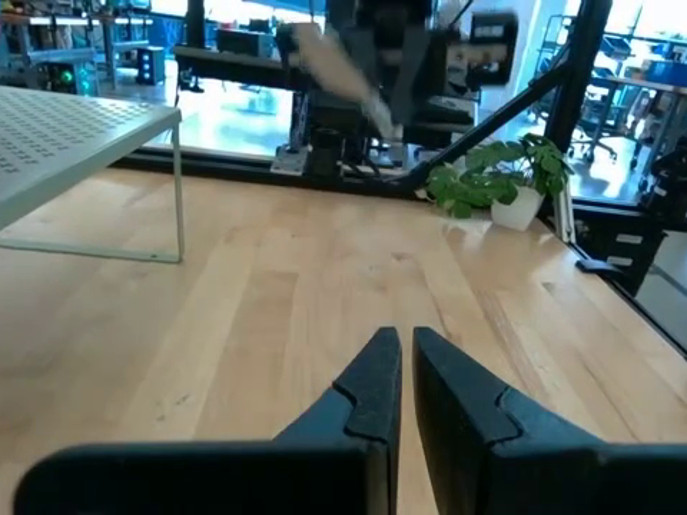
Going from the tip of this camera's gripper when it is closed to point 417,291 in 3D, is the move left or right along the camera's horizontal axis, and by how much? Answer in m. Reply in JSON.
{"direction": "right", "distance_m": 0.064}

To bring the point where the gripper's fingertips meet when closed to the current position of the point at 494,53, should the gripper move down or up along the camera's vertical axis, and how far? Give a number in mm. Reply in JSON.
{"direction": "up", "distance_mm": 175}

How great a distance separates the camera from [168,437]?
285mm

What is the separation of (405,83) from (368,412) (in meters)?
0.304

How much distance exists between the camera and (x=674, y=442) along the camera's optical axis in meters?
0.323

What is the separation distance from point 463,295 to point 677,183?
0.556 meters

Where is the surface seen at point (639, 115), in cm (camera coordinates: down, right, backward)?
(-135.1, 280.5, -427.5)

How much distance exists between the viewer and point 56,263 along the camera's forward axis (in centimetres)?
45.5

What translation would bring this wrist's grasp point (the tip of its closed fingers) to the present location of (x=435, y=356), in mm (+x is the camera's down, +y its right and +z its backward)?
(-1, 3, 22)

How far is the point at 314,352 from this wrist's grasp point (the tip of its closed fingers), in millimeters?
273

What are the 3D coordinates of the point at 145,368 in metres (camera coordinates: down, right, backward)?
(0.080, -0.142, -0.336)

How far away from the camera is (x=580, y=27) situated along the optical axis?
2.150 feet

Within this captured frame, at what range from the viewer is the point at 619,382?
38.1 cm

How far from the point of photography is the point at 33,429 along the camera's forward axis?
279 mm

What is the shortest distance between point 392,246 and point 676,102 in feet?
15.713

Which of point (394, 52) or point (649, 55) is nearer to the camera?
point (394, 52)

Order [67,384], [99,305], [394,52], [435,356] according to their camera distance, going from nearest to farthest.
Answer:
[435,356], [67,384], [394,52], [99,305]

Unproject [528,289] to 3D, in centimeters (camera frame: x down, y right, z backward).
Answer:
(3.7, 21.0, -51.8)

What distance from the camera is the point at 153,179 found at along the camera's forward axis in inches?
27.83

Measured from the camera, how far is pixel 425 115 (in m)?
1.102

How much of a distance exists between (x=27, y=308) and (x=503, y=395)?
0.426 metres

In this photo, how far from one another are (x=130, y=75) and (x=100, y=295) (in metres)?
4.872

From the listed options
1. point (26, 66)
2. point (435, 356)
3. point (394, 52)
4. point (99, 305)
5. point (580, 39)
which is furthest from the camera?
point (26, 66)

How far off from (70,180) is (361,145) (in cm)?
57.3

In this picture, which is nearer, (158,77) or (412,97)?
(412,97)

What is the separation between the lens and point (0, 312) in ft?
1.236

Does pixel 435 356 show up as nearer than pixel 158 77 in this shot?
Yes
